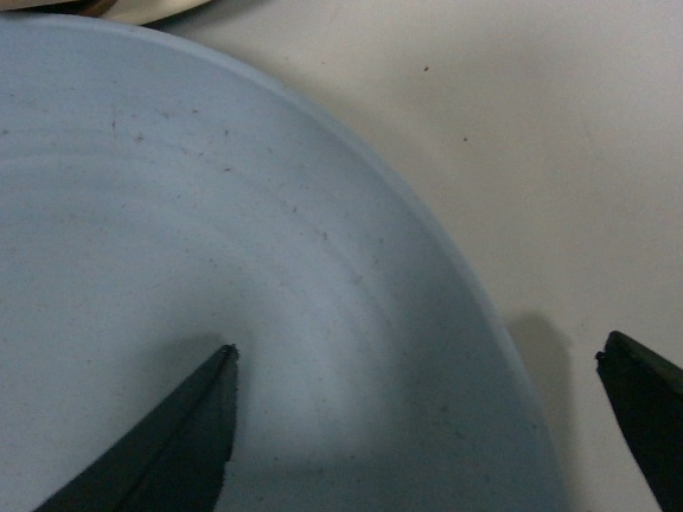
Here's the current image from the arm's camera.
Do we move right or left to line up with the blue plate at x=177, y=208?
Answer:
left
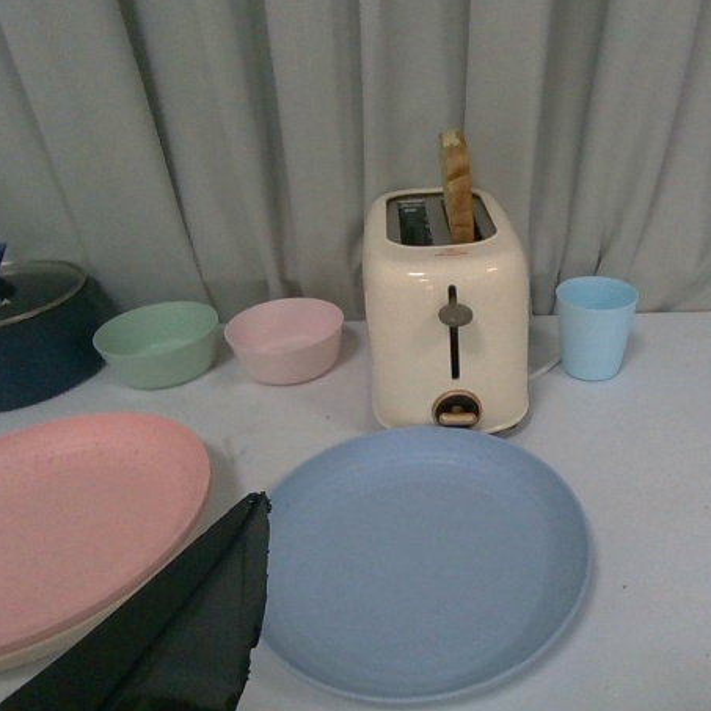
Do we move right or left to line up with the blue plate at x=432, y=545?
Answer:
left
